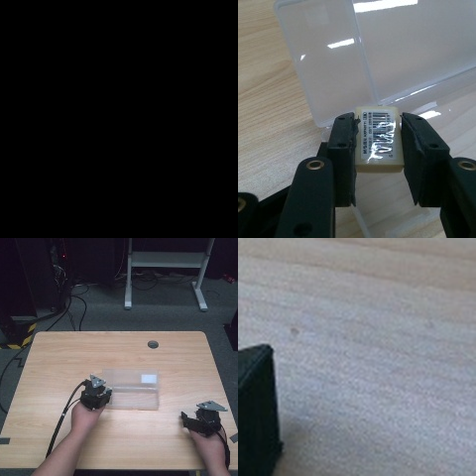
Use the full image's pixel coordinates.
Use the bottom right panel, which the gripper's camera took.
Can you tell how far point 334,239 is from the camera?
A: 14 cm
B: 20 cm
Answer: A
From where this photo was taken, how far away is point 325,296?
A: 13 cm
B: 6 cm
Answer: A
Which lies at the greater depth: point 468,464 or point 260,265?
A: point 468,464
B: point 260,265
Answer: B
